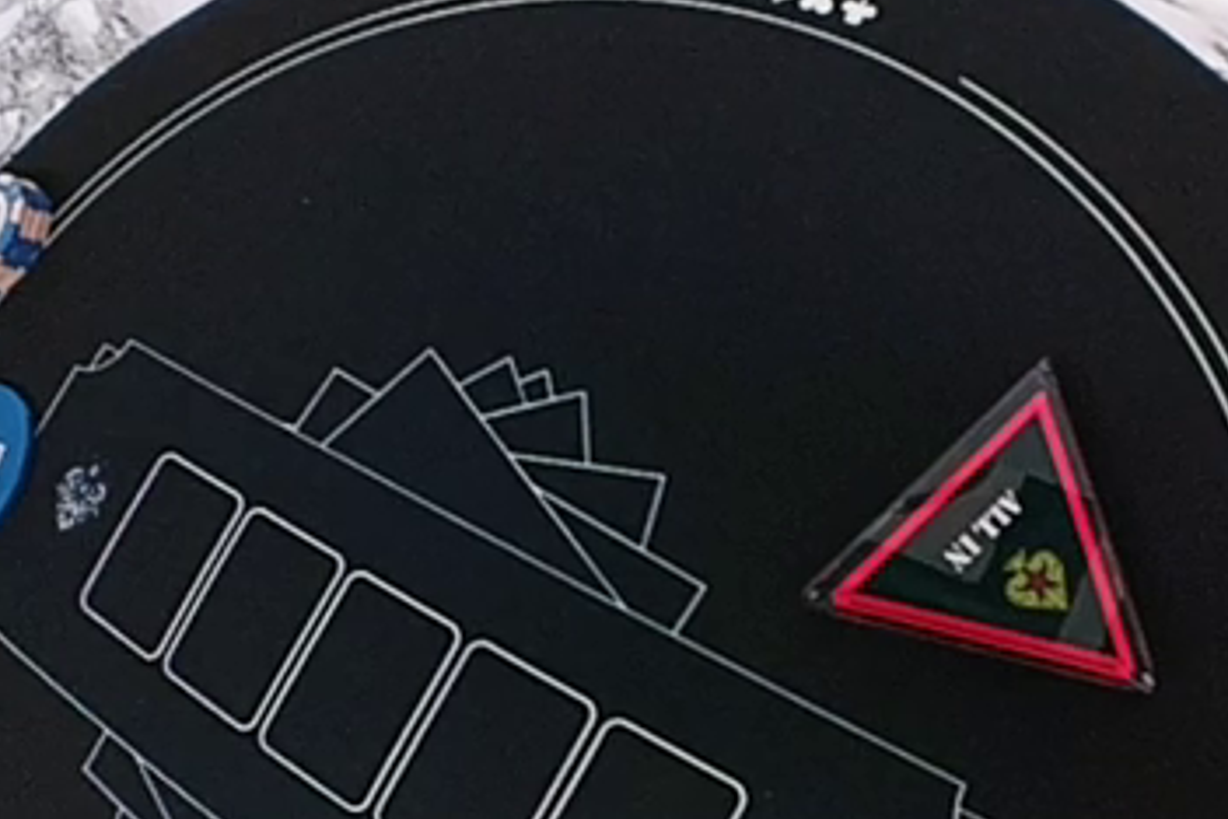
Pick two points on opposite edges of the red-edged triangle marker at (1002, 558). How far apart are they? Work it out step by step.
Real span ≈ 5.7 cm
Endpoints: (925, 477), (1128, 689)
Apparent span = √((1128 - 925)² + (689 - 477)²) = 294 px
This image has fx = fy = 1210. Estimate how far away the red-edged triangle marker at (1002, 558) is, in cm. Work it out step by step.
Depth = focal length × real span / apparent span = 1210 × 5.7 / 294 = 23.5 cm
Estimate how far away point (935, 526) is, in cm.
23.4
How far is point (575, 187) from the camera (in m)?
0.281
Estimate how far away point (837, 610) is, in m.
0.237
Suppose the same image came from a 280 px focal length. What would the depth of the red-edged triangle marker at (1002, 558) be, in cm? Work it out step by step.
Depth = focal length × real span / apparent span = 280 × 5.7 / 294 = 5.4 cm
